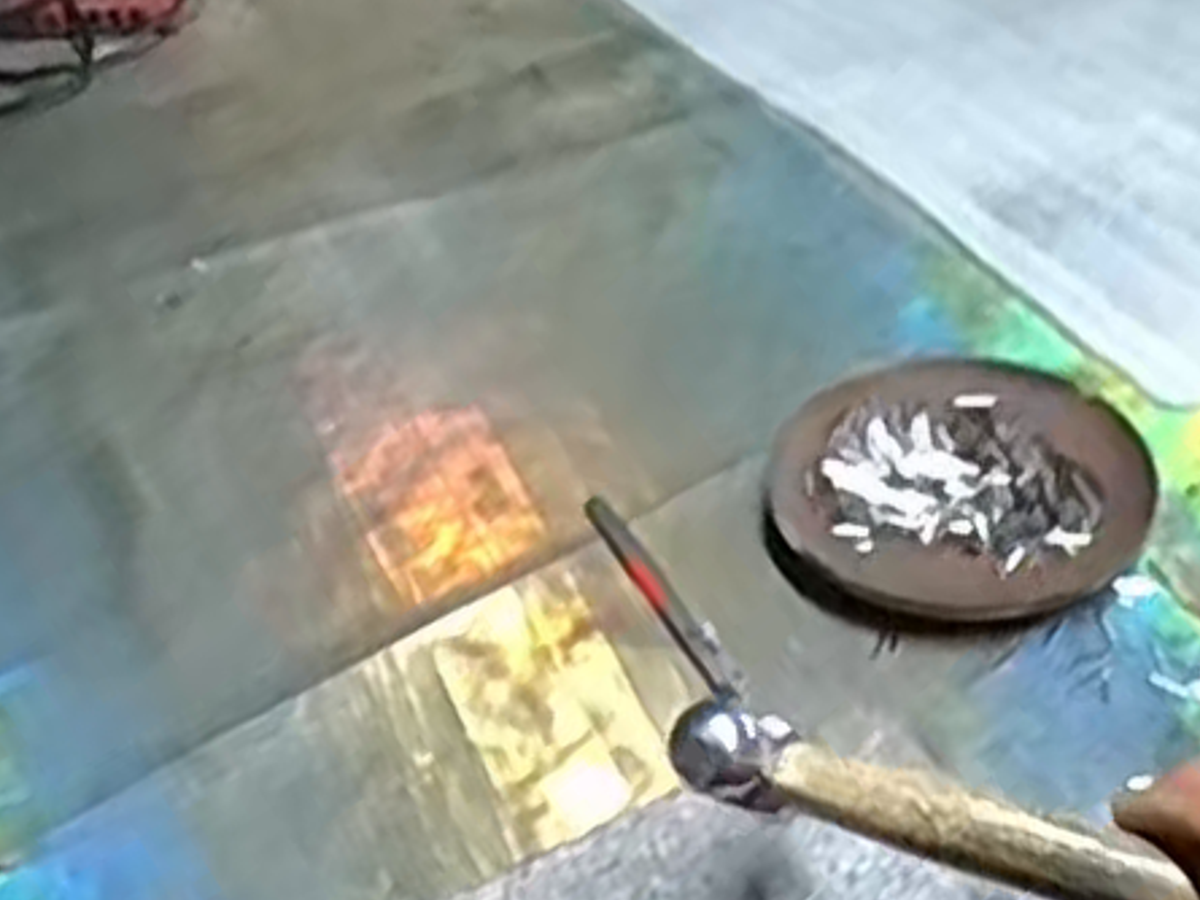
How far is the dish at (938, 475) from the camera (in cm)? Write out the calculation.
Opposite edges: (763, 492), (1160, 492)
Physical size ≈ 12.6 cm
Size in pixels = 1160 - 763 = 397 px
Focal length ≈ 1610 px
Depth = focal length · physical size / size in pixels = 1610 · 12.6 / 397 = 51.1 cm
